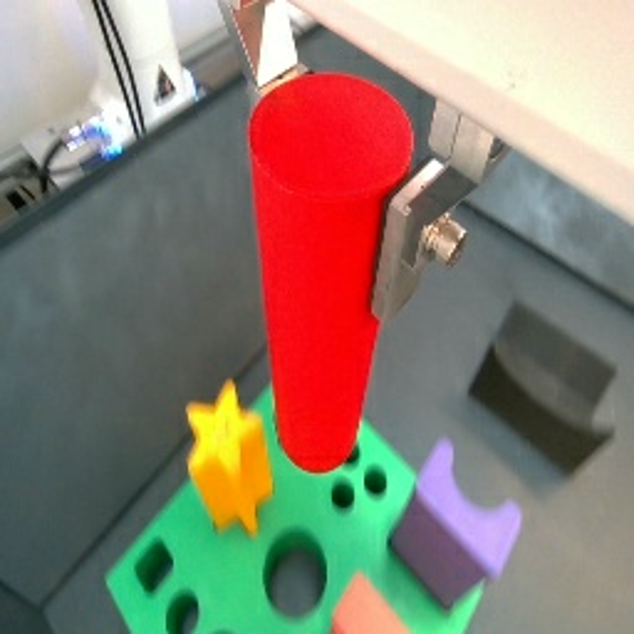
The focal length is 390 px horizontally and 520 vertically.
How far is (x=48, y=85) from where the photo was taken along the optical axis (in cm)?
76.9

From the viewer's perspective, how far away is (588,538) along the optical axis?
37.6cm

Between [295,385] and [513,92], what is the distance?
0.417ft

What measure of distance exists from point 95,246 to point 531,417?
0.457m

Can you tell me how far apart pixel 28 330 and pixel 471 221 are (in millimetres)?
567

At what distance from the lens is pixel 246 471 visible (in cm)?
29.1

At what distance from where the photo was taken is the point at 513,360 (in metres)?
0.463

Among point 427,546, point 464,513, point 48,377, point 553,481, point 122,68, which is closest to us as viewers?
point 464,513

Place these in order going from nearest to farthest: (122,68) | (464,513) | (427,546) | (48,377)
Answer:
(464,513) → (427,546) → (48,377) → (122,68)

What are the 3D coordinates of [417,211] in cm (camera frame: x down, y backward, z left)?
(-2.2, -10.6, -2.9)

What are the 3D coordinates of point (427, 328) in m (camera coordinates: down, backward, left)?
(0.008, -0.495, -0.150)

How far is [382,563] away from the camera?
321 millimetres

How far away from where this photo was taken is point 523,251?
21.99 inches

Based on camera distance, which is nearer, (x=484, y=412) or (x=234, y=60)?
(x=484, y=412)

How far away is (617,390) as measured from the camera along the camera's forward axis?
0.452m

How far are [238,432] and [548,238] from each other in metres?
0.495

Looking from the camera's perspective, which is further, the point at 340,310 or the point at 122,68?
the point at 122,68

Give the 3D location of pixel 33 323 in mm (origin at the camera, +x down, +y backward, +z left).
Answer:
(2, -343, 246)

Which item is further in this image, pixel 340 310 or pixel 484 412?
pixel 484 412

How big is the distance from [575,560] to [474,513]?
21.3cm

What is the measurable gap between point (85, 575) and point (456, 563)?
1.088 ft

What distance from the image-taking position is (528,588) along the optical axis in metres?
0.356

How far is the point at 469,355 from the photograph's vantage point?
47.6 cm
